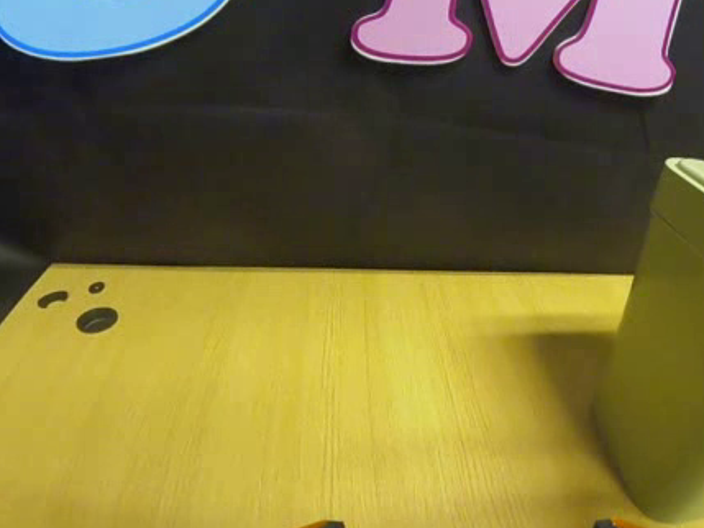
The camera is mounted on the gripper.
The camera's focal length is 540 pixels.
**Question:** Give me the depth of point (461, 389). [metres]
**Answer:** 0.492 m

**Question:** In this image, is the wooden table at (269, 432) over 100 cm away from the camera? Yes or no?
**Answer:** no

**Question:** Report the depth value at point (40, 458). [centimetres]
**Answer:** 38.1 cm

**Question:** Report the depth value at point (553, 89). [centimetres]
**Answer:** 48.3 cm

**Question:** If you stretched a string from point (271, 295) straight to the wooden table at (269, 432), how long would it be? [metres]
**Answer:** 0.238 m

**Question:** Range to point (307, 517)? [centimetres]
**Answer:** 35.3 cm

